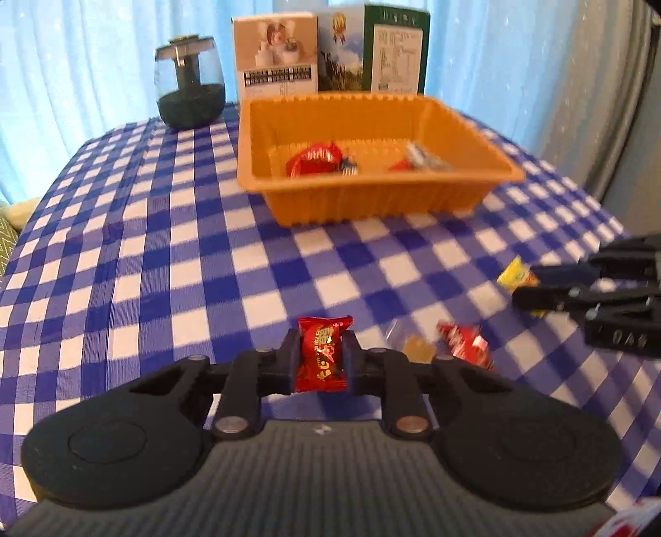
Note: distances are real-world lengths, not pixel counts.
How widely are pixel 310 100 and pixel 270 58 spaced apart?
14.2cm

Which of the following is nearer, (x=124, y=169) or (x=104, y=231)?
(x=104, y=231)

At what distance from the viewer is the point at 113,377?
0.167 meters

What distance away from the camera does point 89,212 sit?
0.966 ft

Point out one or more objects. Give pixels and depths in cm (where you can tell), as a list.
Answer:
- yellow candy (514, 276): 18.6 cm
- dark glass jar (190, 83)
- white box (275, 58): 40.2 cm
- orange tray (372, 198): 25.9 cm
- red wrapped candy (322, 359): 13.4 cm

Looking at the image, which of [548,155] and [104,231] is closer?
[104,231]

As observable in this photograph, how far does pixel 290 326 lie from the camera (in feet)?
0.678

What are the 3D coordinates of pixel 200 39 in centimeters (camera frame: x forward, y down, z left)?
(38.0, -36.6, 20.0)

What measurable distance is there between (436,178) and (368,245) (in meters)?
0.082

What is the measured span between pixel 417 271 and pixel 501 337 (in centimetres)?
8.8

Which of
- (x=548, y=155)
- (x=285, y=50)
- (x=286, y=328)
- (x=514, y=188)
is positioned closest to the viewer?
(x=286, y=328)

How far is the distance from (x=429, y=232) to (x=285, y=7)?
58.6cm

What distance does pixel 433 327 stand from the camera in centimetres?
20.6

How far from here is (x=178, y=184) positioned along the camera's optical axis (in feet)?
1.066

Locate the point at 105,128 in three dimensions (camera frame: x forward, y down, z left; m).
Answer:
(0.681, -0.394, 0.639)

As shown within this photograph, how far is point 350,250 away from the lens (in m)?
0.257

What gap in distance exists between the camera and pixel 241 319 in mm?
208

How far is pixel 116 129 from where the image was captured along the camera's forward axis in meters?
0.507
